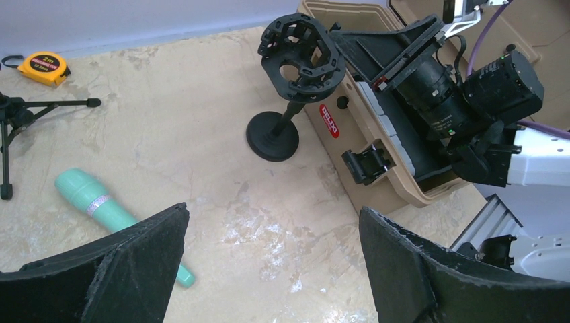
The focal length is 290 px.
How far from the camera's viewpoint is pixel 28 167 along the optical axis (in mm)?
419

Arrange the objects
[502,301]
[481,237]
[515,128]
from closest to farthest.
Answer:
[502,301] → [515,128] → [481,237]

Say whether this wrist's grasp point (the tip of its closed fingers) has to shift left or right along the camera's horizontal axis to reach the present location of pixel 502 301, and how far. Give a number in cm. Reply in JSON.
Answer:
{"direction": "right", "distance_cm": 4.5}

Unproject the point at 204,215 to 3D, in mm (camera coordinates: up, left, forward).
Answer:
(-85, 140, 474)

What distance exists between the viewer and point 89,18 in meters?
0.522

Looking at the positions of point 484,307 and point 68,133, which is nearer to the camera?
point 484,307

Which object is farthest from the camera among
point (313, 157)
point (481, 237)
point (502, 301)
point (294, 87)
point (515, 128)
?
point (481, 237)

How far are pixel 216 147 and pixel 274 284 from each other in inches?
10.37

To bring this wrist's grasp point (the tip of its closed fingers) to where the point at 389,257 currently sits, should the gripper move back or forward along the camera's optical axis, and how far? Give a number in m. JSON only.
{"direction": "back", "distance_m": 0.045}

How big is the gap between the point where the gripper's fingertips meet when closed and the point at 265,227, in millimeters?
365

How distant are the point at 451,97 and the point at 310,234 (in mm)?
314

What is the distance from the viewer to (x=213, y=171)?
0.518 m

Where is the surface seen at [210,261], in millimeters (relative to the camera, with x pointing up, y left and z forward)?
(-150, 123, 444)

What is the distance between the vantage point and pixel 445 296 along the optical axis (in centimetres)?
6.8

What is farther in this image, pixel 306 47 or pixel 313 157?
pixel 313 157

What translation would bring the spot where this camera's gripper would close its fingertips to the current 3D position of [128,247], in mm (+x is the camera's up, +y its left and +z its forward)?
(-2, 43, -58)

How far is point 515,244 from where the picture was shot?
1.514 feet

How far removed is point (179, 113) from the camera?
0.548 m

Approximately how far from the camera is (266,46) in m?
0.335

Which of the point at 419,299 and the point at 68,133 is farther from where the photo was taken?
the point at 68,133

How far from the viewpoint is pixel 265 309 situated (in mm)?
438

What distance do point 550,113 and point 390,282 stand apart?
0.572 m

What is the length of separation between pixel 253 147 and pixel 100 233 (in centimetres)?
28.5

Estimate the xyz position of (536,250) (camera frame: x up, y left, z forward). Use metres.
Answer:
(-0.130, -0.372, 0.431)

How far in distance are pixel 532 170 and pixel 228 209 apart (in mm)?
425

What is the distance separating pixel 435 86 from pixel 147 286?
365mm

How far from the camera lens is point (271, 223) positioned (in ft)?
1.664
